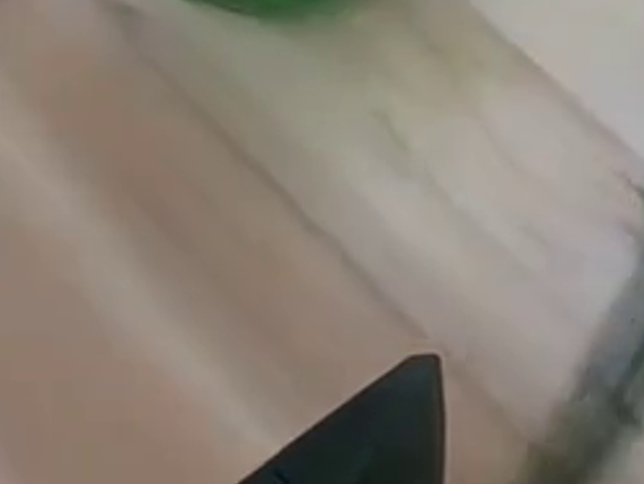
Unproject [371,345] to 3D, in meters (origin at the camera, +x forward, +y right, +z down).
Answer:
(0.158, 0.010, 0.019)

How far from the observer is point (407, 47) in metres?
0.17

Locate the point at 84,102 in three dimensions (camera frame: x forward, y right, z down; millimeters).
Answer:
(189, -47, -29)

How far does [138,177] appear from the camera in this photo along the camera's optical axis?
181mm

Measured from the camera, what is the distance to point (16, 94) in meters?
0.20

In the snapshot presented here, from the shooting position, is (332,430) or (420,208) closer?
(332,430)

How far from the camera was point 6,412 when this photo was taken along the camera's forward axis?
0.581 ft

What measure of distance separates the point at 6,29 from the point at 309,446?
0.15 metres

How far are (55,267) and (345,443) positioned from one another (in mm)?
117

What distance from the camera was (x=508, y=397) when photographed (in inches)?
5.82

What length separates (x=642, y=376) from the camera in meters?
0.14

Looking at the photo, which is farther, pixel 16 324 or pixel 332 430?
pixel 16 324

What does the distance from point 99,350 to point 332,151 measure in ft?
0.19

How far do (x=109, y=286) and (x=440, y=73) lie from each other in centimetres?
7.7

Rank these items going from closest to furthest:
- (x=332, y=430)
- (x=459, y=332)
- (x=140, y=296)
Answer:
(x=332, y=430), (x=459, y=332), (x=140, y=296)

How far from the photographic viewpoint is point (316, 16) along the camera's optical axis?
0.18m

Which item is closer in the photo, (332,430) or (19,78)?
(332,430)

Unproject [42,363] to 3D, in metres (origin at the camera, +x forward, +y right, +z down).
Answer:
(0.177, -0.052, 0.024)

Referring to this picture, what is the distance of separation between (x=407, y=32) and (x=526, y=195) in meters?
0.04

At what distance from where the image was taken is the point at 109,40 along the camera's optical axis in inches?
7.53

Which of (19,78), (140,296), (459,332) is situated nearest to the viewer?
(459,332)

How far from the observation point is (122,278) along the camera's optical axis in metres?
0.18
